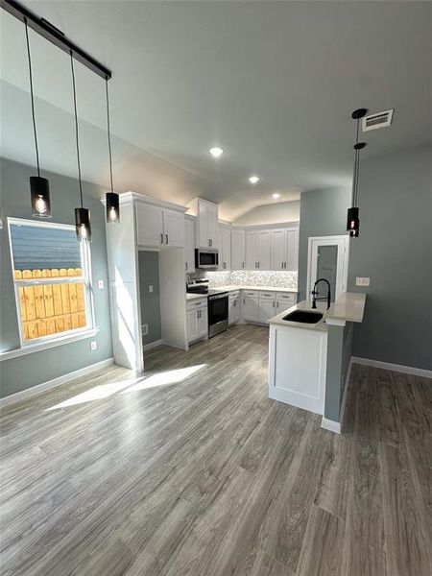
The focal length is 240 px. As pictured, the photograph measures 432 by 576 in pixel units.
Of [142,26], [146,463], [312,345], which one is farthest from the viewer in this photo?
[312,345]

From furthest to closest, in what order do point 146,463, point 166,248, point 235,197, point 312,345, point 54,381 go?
point 235,197 > point 166,248 > point 54,381 > point 312,345 > point 146,463

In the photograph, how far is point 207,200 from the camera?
17.1 ft

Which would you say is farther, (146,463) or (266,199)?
(266,199)

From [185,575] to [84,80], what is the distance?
3.30 meters

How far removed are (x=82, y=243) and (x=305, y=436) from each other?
366cm

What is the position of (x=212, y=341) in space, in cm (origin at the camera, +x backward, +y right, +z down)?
(-494, -7, 109)

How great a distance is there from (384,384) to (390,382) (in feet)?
0.41

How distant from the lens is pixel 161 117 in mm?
2428

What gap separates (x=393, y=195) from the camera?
3.38 meters

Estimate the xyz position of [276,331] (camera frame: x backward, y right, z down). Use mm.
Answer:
(-2734, 678, 494)

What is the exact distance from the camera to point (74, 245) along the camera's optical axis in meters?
3.47

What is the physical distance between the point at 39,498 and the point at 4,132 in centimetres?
319

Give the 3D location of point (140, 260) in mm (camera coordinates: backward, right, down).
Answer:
(-4273, -1331, -483)

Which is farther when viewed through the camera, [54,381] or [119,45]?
[54,381]

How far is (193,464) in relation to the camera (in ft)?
6.40

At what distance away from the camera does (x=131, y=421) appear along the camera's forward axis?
2492 mm

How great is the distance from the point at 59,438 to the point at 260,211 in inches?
234

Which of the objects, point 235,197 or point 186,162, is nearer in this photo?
point 186,162

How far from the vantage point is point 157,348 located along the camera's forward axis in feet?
15.1

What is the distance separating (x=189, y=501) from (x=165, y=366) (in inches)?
89.3

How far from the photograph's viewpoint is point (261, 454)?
2039 mm

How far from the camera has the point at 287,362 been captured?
2.69 metres
